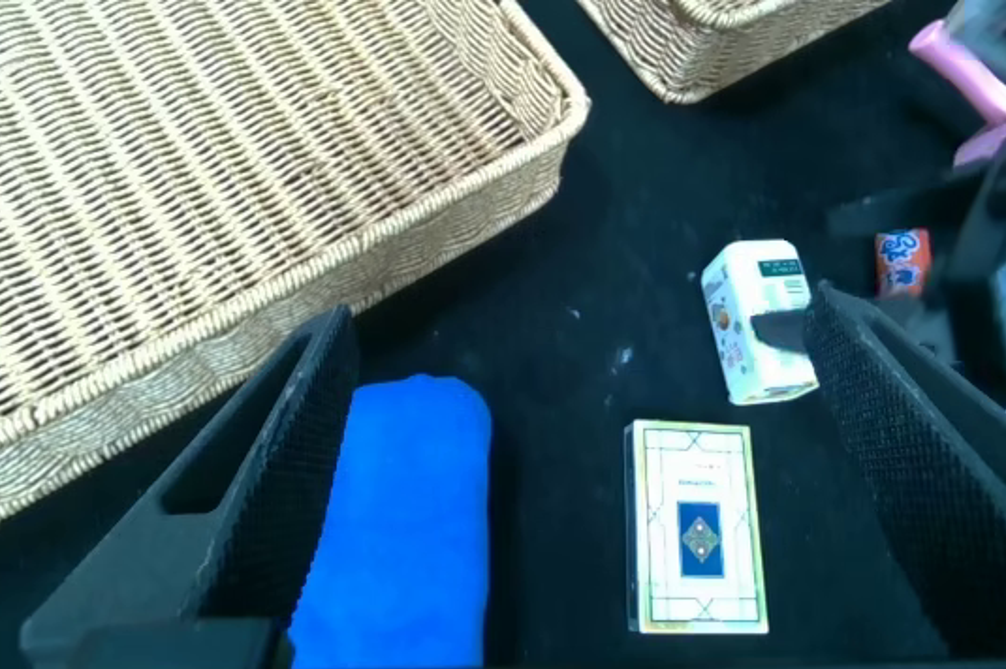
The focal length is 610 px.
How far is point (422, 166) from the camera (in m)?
0.342
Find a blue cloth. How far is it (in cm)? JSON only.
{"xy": [390, 609], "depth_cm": 22.2}
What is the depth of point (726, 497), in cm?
28.9
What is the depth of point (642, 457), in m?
0.288
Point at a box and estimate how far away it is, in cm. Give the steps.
Position in the image: (696, 579)
Edges: (694, 424), (698, 632)
Size in pixels = √((698 − 694)² + (632 − 424)²) = 208 px
True size ≈ 9.3 cm
Distance = focal length × true size / size in pixels = 610 × 9.3 / 208 = 27.3 cm
